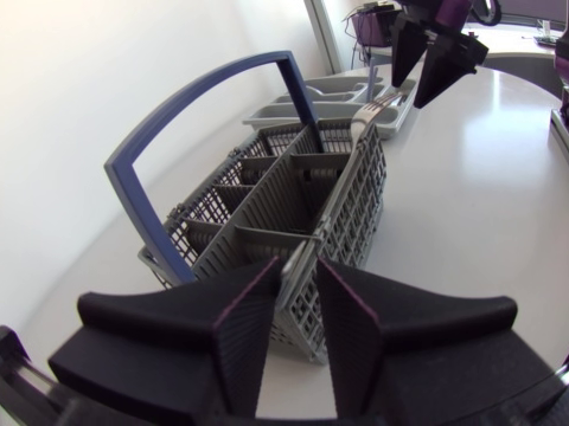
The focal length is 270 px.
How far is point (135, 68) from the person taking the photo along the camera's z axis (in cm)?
56.2

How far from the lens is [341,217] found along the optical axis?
19.1 centimetres

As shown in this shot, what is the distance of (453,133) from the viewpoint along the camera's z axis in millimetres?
387

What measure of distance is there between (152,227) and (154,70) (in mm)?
682

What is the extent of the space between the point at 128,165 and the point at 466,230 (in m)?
0.31

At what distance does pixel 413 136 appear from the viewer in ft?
1.38

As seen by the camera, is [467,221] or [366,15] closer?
[467,221]

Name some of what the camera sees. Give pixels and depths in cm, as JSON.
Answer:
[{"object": "basket", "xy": [350, 207], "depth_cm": 20.4}]

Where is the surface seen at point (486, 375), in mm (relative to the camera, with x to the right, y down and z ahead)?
(33, 28, 29)

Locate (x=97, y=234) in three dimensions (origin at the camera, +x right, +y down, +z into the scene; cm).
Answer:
(-46.6, 6.3, 55.4)

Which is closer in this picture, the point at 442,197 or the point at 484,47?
the point at 484,47

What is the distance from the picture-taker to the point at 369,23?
3.535 ft

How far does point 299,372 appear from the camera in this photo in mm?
207

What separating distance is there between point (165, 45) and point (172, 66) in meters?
0.07

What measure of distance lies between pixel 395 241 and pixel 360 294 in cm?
23.9

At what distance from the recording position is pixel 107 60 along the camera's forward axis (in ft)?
1.61

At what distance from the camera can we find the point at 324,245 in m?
0.17

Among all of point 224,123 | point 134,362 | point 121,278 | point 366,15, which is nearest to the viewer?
point 134,362
